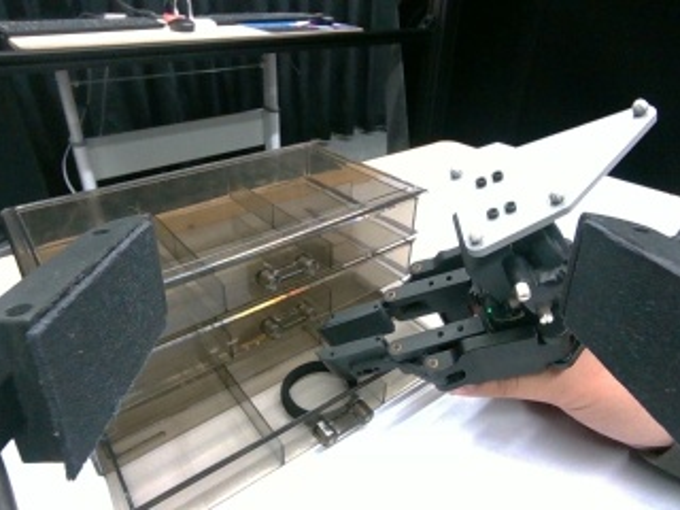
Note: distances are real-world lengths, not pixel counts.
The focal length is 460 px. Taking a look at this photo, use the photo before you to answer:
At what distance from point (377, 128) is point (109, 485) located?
2.627 meters

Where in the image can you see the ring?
(296, 387)

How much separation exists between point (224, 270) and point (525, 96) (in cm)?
120.5

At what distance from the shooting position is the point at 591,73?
1.030m

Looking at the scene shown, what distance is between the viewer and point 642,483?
24.9 cm

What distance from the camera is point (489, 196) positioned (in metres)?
0.193

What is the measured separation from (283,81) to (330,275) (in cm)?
216.4

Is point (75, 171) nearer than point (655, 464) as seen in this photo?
No

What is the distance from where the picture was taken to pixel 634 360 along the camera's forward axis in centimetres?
8.1

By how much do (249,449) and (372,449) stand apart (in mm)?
75

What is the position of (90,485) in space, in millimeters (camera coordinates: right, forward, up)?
(-129, 234, -119)

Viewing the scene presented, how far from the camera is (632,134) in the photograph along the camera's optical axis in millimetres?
181

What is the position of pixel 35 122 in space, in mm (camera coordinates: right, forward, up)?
(-1051, 1559, 458)

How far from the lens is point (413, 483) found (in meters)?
0.245

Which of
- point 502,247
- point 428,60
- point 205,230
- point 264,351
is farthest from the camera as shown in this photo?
point 428,60

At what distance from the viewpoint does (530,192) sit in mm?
185

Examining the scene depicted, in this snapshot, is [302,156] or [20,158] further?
[20,158]

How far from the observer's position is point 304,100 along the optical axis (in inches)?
92.71
